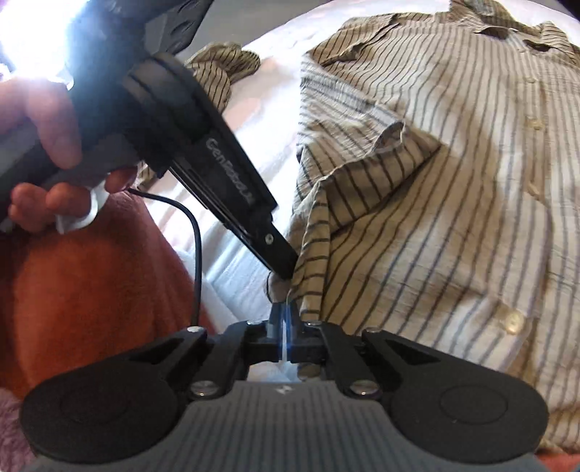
I need to know which of the point at (144, 173) and the point at (394, 442) is farther from the camera.
point at (144, 173)
I need to know which of the point at (167, 109) and the point at (463, 74) is farther from the camera.
point at (463, 74)
I need to know which of the point at (248, 214) and the point at (462, 183) is farther from the camera.
point at (462, 183)
How long would a straight line from the point at (248, 214) to the point at (167, 109) be in millimeters? A rough figure will do.
56
